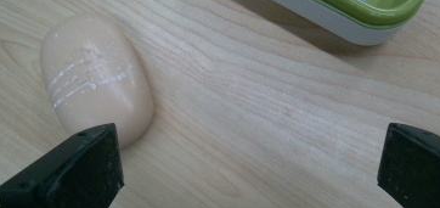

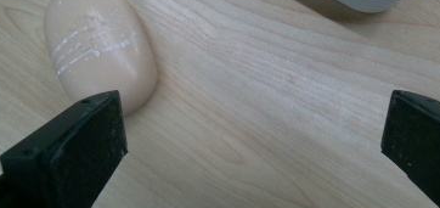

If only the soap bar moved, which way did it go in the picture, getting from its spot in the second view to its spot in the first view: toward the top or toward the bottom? toward the bottom
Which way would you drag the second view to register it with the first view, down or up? down
